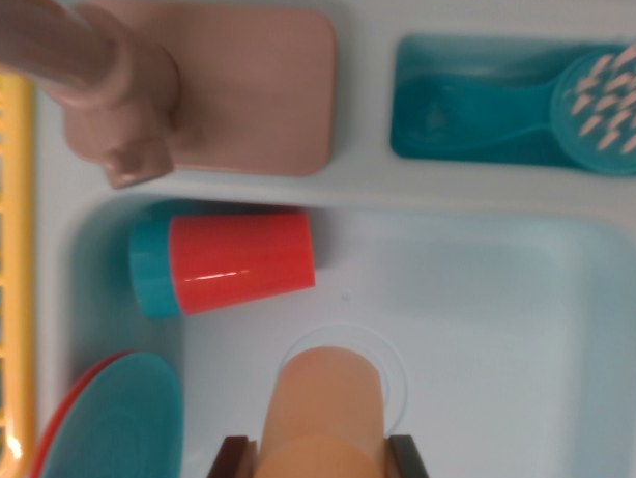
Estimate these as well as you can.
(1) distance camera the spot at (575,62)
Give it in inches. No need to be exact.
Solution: Approximately 8 in.
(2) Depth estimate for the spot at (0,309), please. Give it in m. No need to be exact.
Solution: Approximately 0.28 m.
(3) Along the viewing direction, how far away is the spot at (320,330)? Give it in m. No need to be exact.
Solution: Approximately 0.28 m.
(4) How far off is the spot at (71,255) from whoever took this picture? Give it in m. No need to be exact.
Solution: Approximately 0.22 m.
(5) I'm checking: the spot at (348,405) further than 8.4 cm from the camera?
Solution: Yep.
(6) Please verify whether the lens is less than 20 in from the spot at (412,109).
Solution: Yep.
